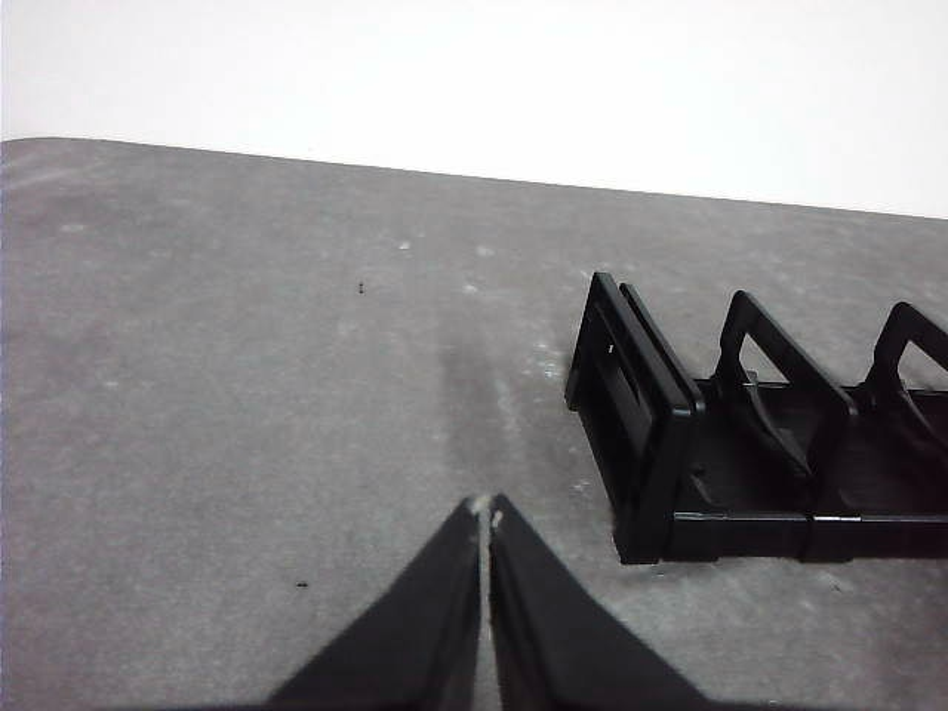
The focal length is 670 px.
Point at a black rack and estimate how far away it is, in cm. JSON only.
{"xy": [805, 467], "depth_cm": 29.8}
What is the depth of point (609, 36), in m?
0.652
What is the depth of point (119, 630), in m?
0.228
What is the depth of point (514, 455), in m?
0.331
